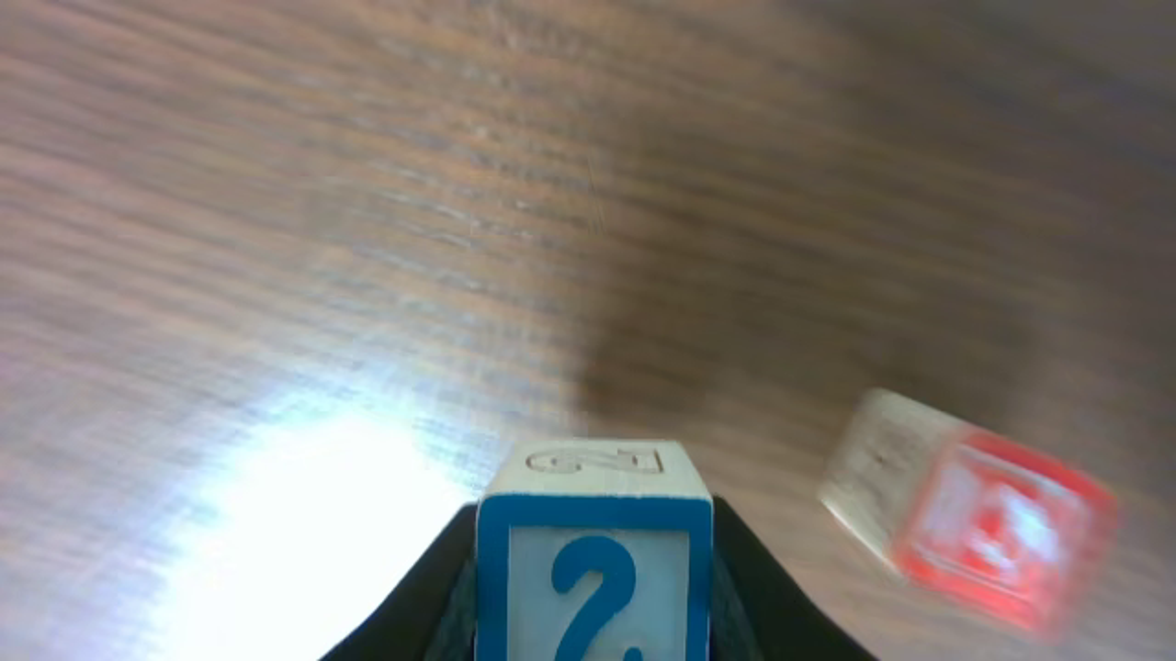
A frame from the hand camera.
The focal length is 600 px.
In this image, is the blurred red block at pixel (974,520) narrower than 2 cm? No
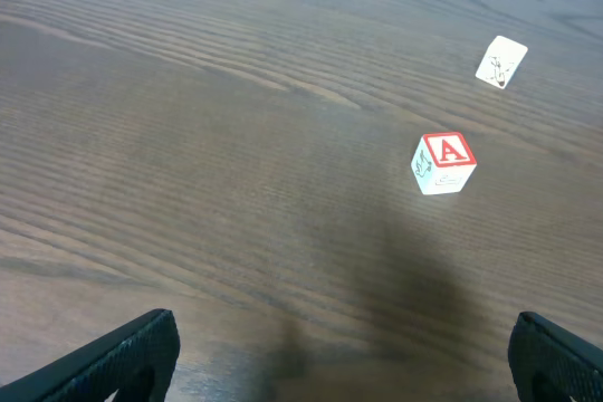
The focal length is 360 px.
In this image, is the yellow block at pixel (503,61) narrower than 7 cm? Yes
